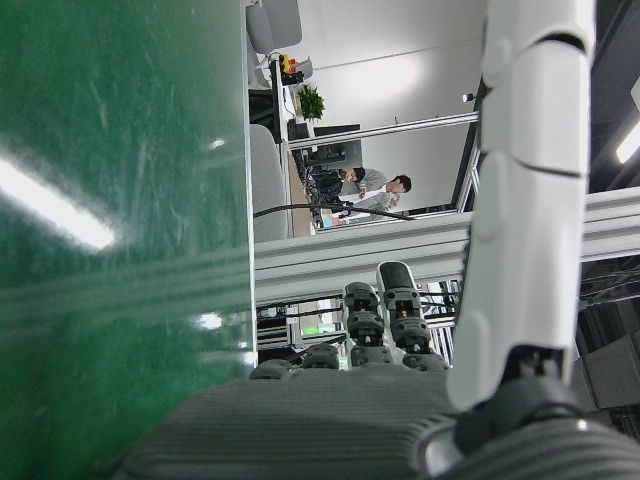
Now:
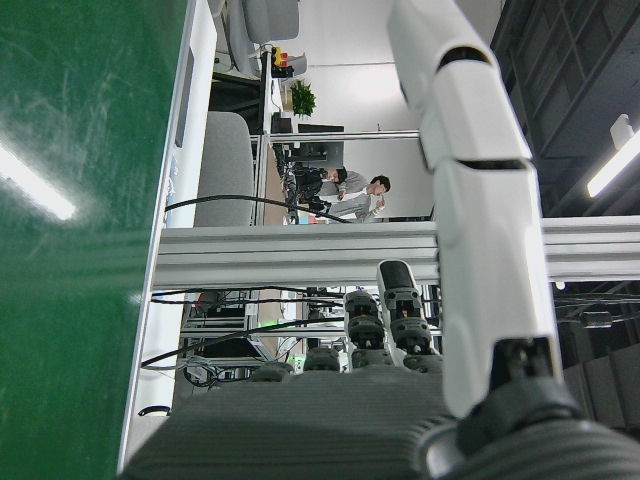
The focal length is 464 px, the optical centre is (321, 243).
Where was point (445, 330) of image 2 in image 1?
on the gripper
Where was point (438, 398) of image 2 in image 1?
on the gripper
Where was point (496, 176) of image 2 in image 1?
moved
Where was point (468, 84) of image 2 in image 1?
moved
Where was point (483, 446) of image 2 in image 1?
on the gripper
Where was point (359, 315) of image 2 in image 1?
on the gripper
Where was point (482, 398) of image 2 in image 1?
on the gripper
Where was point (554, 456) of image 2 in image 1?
on the gripper
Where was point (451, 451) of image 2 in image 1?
on the gripper
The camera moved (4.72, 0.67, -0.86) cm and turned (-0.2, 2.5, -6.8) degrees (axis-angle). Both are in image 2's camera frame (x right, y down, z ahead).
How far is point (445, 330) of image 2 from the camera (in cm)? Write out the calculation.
Same point in image 1: it moves with the camera, so can't triangulate
Estimated depth: about 7.4 cm
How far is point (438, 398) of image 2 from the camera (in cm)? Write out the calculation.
Same point in image 1: it moves with the camera, so can't triangulate
Estimated depth: about 8.4 cm
